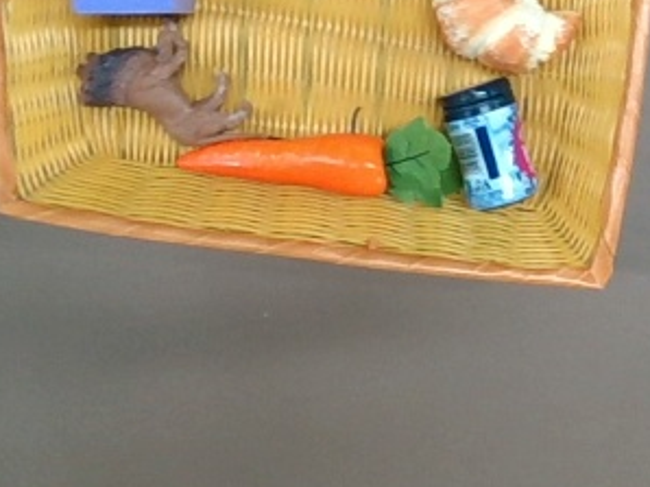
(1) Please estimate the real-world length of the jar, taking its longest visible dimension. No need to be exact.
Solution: 3 in.
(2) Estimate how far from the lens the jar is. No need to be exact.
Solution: 21 in.
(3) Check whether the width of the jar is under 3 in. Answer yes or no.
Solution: Yes.
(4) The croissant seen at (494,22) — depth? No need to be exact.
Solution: 20 in.
